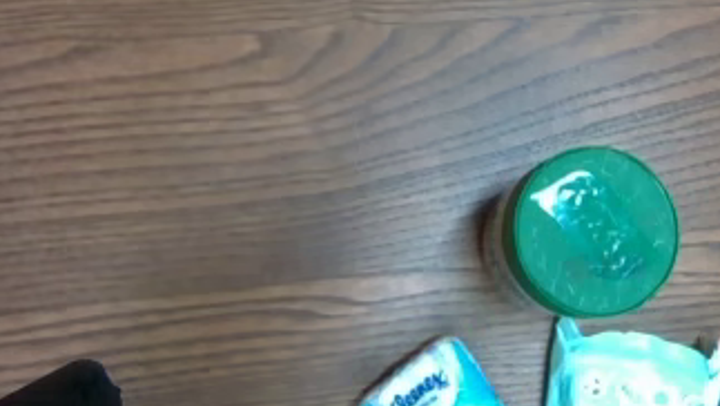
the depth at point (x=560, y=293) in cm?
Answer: 26.2
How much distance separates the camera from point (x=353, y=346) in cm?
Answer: 34.6
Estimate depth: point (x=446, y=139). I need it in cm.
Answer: 35.5
